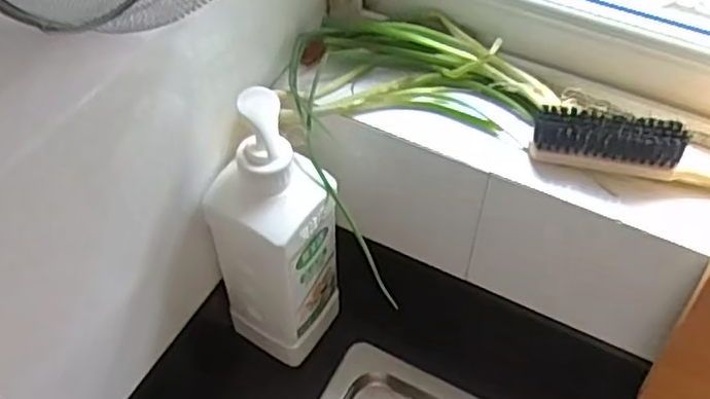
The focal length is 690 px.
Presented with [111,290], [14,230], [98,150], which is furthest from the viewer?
[111,290]

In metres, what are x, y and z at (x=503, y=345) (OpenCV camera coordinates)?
(0.151, 0.148, 0.705)

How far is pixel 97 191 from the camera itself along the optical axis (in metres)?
0.421

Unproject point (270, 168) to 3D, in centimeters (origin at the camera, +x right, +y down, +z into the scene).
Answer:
(-5.9, -2.2, 47.9)

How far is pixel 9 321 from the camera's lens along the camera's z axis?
38.9 cm

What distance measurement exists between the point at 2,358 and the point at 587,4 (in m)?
0.462

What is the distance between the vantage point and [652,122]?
1.545ft

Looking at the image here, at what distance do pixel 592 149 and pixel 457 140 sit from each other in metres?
0.096

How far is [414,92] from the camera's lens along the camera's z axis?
537 millimetres

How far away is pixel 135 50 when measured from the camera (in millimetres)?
405

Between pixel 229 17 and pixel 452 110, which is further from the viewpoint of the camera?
pixel 452 110

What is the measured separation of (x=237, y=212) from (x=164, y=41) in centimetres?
13.0

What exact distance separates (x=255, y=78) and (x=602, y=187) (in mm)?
268

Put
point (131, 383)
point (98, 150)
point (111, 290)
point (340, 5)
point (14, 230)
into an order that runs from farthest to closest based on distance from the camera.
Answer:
point (340, 5)
point (131, 383)
point (111, 290)
point (98, 150)
point (14, 230)

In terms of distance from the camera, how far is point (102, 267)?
44.9cm

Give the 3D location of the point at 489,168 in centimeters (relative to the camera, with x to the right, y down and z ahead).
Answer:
(9.6, -2.2, 49.6)

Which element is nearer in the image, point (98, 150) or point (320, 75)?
point (98, 150)

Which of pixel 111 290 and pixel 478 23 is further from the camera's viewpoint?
pixel 478 23

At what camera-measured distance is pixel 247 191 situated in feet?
1.611

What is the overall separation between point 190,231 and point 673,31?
38.3 centimetres

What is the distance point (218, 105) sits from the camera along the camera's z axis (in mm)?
500

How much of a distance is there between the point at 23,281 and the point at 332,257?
259mm

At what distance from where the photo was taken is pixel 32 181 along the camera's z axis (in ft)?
1.206
